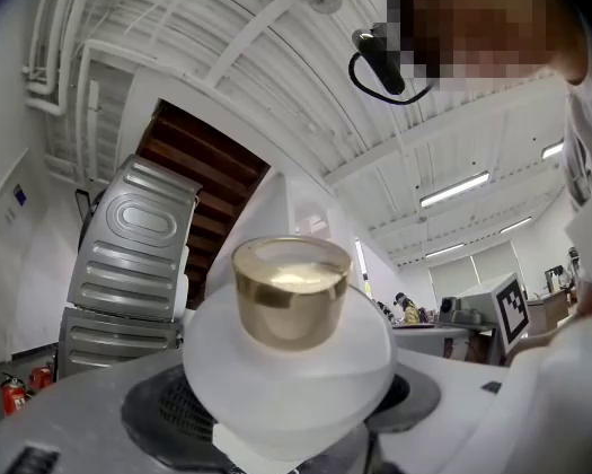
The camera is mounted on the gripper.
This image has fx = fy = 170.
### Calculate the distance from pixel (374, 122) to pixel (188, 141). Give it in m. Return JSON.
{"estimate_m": 1.890}

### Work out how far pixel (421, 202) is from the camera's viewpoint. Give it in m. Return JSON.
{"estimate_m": 2.331}

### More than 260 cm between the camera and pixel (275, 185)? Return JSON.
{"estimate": false}

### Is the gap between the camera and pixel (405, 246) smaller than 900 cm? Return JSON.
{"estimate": true}

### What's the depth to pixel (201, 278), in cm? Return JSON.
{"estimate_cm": 222.0}

